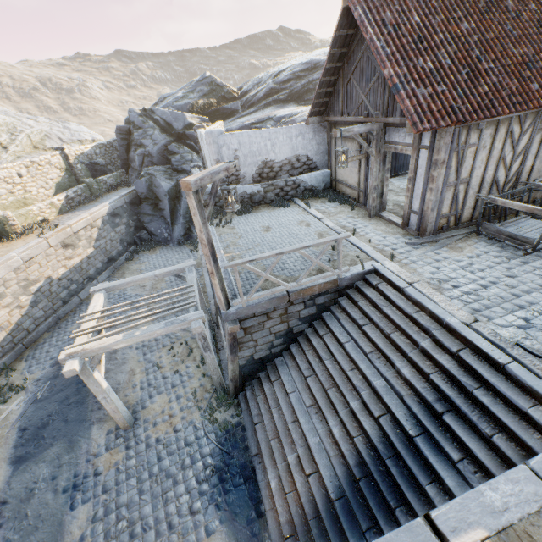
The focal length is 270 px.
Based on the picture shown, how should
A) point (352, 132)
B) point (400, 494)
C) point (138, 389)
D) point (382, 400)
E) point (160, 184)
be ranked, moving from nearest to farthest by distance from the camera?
point (400, 494), point (382, 400), point (352, 132), point (138, 389), point (160, 184)

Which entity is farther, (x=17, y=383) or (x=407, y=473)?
(x=17, y=383)

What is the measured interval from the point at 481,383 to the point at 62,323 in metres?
15.1

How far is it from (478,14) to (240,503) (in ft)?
44.2

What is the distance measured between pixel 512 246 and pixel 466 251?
102 centimetres

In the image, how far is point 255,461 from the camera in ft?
21.0

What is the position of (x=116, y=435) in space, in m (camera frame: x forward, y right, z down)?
(7.55, -4.31, 4.59)

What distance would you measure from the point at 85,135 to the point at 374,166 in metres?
26.9

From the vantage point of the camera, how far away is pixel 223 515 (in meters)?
5.77

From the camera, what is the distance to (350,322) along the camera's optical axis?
22.1ft

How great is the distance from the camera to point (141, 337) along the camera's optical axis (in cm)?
635

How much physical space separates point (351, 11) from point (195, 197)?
710 centimetres

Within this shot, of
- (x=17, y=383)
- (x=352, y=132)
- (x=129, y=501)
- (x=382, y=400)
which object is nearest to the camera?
(x=382, y=400)

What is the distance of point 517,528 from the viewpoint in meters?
2.79

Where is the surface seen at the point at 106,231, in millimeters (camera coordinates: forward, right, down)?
(15680, -9530, -2278)

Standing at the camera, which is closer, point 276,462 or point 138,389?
point 276,462

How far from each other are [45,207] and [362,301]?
17.1 meters

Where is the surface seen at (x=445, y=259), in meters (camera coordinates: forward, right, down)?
(6.88, 4.42, -0.29)

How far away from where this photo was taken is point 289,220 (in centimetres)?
1038

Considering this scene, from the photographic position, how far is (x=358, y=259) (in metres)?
7.42

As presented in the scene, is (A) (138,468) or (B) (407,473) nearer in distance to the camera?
(B) (407,473)

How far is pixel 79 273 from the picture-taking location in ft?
45.3

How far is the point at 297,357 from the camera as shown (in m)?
7.17
